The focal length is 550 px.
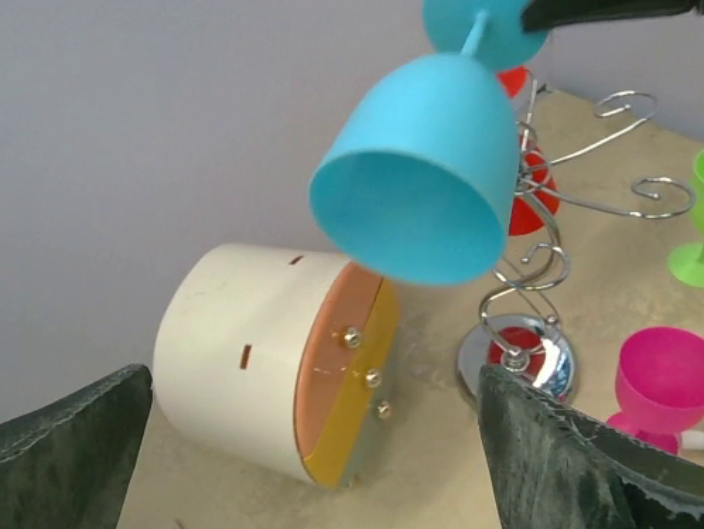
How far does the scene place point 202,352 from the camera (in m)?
0.512

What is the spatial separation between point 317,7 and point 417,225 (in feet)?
1.677

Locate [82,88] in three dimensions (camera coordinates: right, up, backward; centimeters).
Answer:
(-26.9, 17.6, -54.8)

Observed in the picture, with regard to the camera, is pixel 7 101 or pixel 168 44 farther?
pixel 168 44

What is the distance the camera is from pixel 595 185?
84.8cm

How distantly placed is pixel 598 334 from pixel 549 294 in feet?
0.274

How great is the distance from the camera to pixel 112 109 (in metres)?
0.575

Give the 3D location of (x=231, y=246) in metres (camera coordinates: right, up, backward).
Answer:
(-0.133, 0.019, -0.602)

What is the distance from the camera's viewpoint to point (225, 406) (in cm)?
50.4

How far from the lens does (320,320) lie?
1.589ft

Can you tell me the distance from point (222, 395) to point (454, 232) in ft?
1.077

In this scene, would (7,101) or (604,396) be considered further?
(604,396)

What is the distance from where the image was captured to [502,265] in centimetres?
79.3

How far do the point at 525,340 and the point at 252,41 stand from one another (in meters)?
0.483

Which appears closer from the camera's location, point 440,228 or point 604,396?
point 440,228

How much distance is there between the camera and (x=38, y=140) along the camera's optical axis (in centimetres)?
54.3

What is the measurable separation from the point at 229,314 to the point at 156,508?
329 mm

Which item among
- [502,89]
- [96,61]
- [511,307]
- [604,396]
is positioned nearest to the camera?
[502,89]

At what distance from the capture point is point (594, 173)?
865 millimetres

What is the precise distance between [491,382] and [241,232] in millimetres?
656

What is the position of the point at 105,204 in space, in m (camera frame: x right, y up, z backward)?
(-0.279, 0.068, -0.617)

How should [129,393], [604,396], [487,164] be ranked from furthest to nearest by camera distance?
[604,396], [487,164], [129,393]

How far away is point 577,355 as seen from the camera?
2.227 ft
